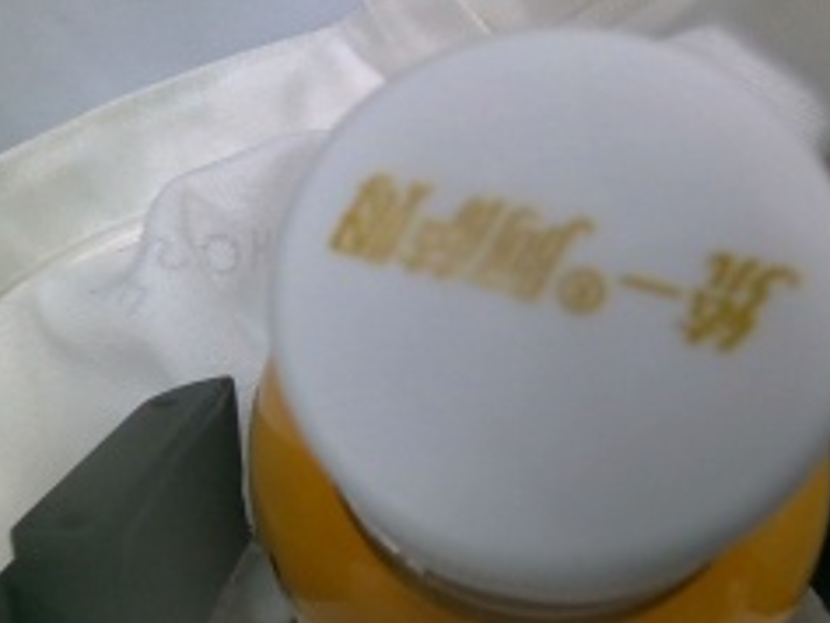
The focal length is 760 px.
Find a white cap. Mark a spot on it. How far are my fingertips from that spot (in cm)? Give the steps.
Where the fingertips would meet: at (503, 432), depth ≈ 11.2 cm
White cap: at (572, 302), depth ≈ 3.5 cm
Ahead = object depth - fingertip depth = 3.5 - 11.2 = -7.7 cm
Right of the fingertips ≈ -0.3 cm
Down from the fingertips ≈ -1.2 cm
Total distance = √(ahead² + right² + down²) = √((-7.7)² + (-0.3)² + (-1.2)²) = 7.8 cm
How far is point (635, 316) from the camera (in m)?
0.03
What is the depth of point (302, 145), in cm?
16.9
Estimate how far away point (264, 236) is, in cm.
15.5
